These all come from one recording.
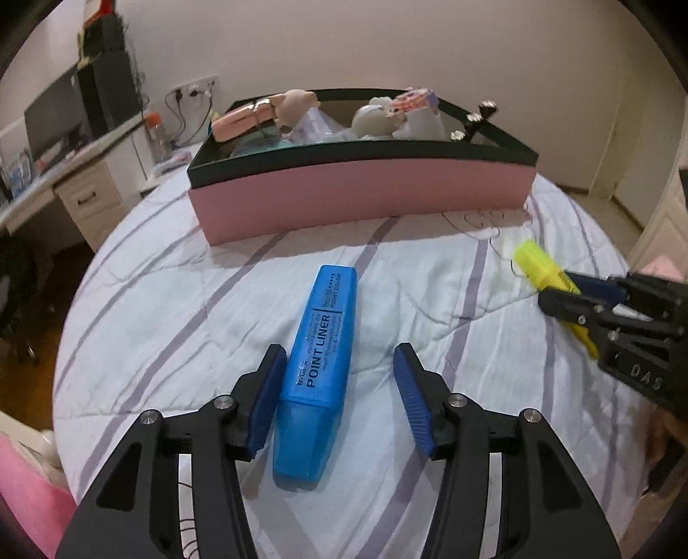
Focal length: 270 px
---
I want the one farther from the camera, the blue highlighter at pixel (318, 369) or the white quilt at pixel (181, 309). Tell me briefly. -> The white quilt is farther.
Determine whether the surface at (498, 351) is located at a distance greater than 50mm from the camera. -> Yes.
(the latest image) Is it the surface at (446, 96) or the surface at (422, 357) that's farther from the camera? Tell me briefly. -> I think the surface at (446, 96).
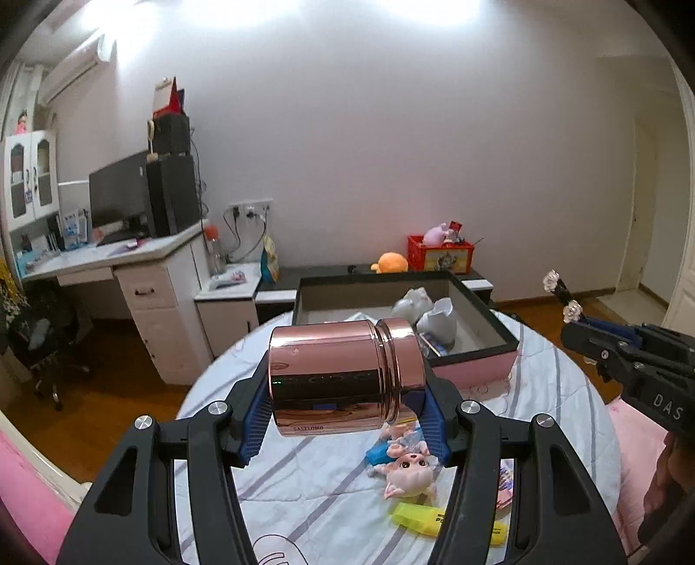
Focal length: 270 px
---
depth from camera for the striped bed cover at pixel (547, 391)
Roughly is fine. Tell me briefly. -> It's about 251mm away.
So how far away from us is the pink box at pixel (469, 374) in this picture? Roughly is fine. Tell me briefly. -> Roughly 278mm.
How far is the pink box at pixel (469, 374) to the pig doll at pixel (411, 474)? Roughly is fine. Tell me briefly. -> That's roughly 151mm.
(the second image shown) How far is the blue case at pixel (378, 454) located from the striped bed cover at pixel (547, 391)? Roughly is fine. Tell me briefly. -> Close to 239mm.
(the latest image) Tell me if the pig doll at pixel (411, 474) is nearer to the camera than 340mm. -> Yes.
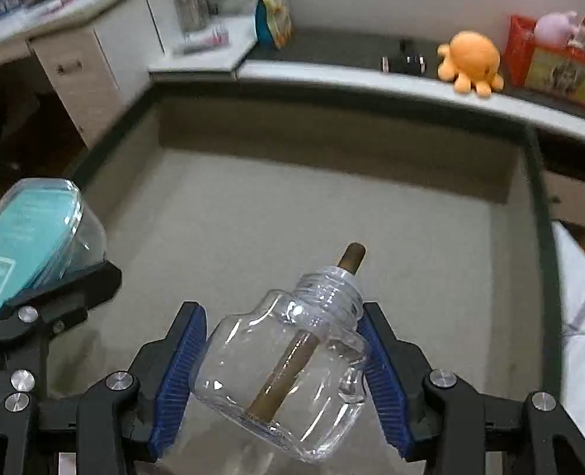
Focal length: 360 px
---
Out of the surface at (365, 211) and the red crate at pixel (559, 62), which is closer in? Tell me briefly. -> I'd say the surface at (365, 211).
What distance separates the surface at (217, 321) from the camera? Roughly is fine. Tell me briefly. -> Its depth is about 187mm.
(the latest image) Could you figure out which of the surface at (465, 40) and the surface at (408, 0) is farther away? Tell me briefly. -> The surface at (408, 0) is the more distant one.
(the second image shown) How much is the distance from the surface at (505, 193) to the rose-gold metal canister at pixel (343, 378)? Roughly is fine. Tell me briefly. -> About 1785mm, straight-line.
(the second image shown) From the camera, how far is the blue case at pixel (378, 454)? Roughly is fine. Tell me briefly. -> About 209mm from the camera.
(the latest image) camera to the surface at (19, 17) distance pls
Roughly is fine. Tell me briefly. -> Approximately 925mm.
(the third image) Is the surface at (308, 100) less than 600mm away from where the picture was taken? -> Yes.
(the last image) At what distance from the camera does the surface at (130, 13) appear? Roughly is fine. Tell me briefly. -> 830mm or so.
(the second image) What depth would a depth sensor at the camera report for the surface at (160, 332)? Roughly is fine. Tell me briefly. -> Maybe 1002mm.
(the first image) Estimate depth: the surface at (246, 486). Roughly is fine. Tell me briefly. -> It's about 77mm away.
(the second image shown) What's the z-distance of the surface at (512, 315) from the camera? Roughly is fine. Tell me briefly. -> 1671mm, roughly.
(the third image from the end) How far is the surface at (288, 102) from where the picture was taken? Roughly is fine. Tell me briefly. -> Estimated at 206mm.
